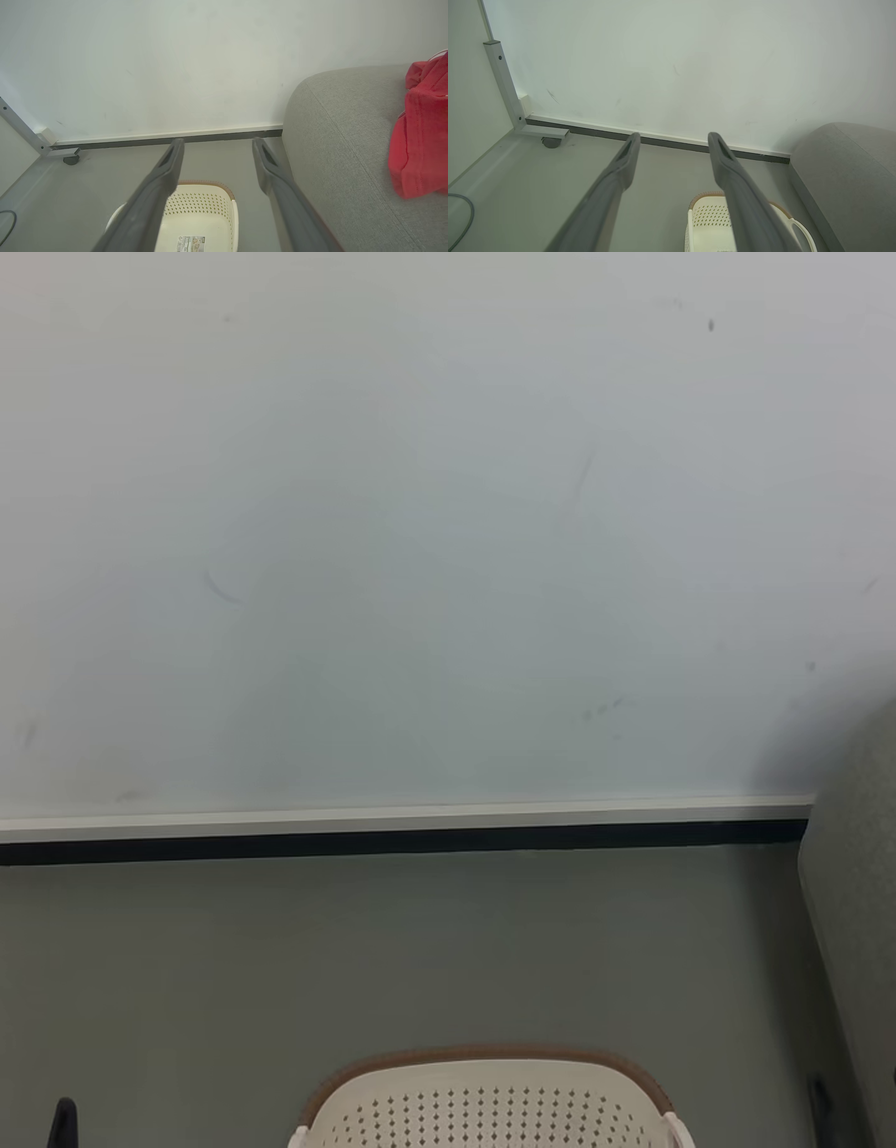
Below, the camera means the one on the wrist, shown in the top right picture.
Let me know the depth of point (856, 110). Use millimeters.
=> Around 691 mm.
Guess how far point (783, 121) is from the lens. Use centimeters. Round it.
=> Depth: 73 cm.
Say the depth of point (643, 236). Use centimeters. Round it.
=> Roughly 49 cm.
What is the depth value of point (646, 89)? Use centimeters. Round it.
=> Its depth is about 64 cm.
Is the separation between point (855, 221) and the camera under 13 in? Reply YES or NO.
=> NO
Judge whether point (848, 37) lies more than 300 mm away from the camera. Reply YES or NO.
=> YES
